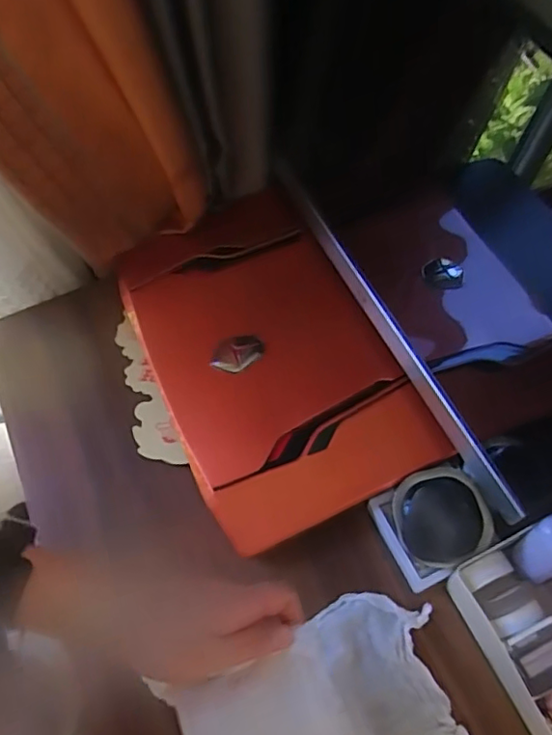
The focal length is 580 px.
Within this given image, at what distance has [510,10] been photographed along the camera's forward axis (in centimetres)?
57.2

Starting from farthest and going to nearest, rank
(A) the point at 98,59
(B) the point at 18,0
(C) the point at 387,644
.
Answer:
1. (C) the point at 387,644
2. (A) the point at 98,59
3. (B) the point at 18,0

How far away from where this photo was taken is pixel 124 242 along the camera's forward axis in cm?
67.8

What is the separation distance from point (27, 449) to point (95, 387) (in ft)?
0.309

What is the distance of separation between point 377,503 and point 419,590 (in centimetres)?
8.4

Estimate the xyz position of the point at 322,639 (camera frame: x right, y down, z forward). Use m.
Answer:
(0.041, 0.238, 0.510)

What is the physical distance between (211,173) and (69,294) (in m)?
0.234

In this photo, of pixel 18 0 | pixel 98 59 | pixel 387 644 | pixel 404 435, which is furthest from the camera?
pixel 404 435

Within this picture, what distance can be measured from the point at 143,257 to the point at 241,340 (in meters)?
0.186

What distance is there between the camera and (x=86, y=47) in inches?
17.49

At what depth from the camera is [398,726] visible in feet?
1.566

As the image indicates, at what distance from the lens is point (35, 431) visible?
0.614m

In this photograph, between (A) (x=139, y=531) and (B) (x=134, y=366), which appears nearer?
(A) (x=139, y=531)

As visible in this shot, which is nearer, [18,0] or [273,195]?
[18,0]

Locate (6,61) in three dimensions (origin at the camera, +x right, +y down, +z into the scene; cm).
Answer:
(-20.5, -23.3, 44.3)

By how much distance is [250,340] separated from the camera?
61.4 centimetres

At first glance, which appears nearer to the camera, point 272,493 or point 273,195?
point 272,493

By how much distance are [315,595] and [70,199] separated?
457 millimetres

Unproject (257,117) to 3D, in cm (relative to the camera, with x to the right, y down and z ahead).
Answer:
(-2.0, -27.2, 63.2)

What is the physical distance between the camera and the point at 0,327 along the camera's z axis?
2.264 ft

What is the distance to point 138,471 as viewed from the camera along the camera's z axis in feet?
1.958

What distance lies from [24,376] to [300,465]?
1.079 ft

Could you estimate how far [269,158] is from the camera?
2.209 ft
